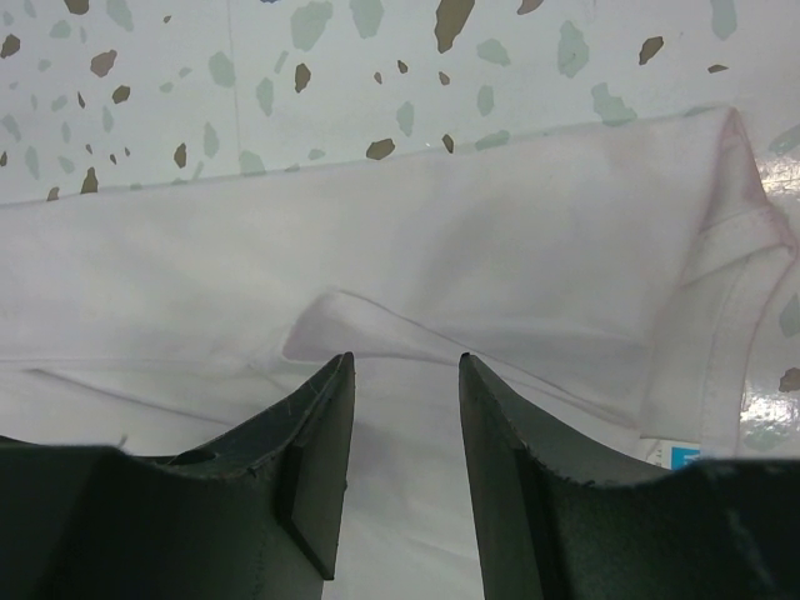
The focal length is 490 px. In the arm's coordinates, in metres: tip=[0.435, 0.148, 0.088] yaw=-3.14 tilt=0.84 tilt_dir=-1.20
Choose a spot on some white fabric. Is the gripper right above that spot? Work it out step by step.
White fabric: at (604, 261)
Spot straight below the gripper: (468, 331)
Gap right in the picture ≈ 0.055 m
Gap up in the picture ≈ 0.032 m
Picture right, in the arm's axes = (cos(yaw), sin(yaw)) = (cos(-3.14), sin(-3.14)) = (-1.000, -0.002)
Picture up, in the arm's axes = (-sin(yaw), cos(yaw)) = (0.002, -1.000)
Move = gap right × picture right + gap up × picture up = 0.055 × (-1.000, -0.002) + 0.032 × (0.002, -1.000) = (-0.055, -0.032) m
New position = tip + move = (0.435, 0.148) + (-0.055, -0.032) = (0.380, 0.116) m
Length of the move = √((-0.055)² + (-0.032)²) = 0.064 m
Lined up (within 0.02 m)? 0.064 ≥ 0.02, so no
